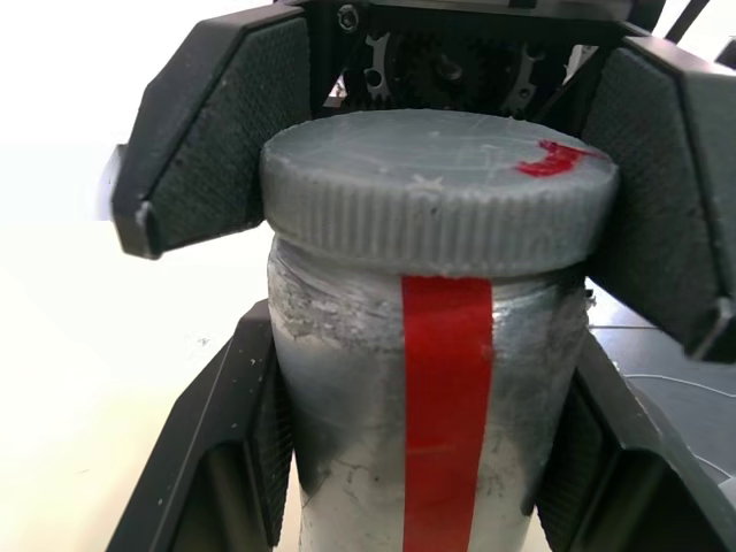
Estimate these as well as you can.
From where the picture was taken, the surface at (576, 335) is about 6.2 cm away.
Measured in 3D, the distance from the surface at (501, 306) to the surface at (576, 335) is 1.5 cm.
The z-distance from the camera to the surface at (362, 15) is 8.4 cm.
From where the picture was taken, the surface at (260, 121) is about 6.4 cm away.
The depth of the surface at (501, 306) is 5.4 cm.
The distance from the camera to the surface at (466, 489) is 6.3 cm.
